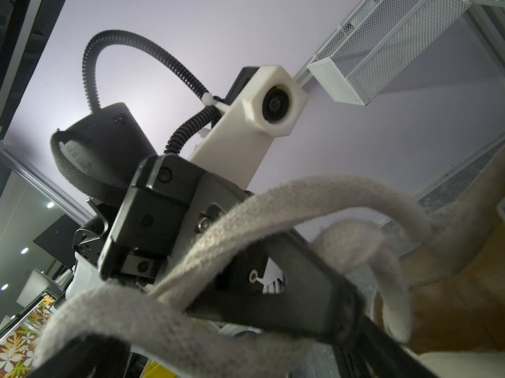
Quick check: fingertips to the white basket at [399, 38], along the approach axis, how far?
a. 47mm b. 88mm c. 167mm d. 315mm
d. 315mm
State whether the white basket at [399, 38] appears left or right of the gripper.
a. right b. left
a. right
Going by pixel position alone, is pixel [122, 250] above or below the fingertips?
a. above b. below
a. above
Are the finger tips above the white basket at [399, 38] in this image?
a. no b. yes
a. no
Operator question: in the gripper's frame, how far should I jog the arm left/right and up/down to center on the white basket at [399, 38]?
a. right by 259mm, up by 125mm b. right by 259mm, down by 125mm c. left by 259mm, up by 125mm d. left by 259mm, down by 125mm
a. right by 259mm, up by 125mm
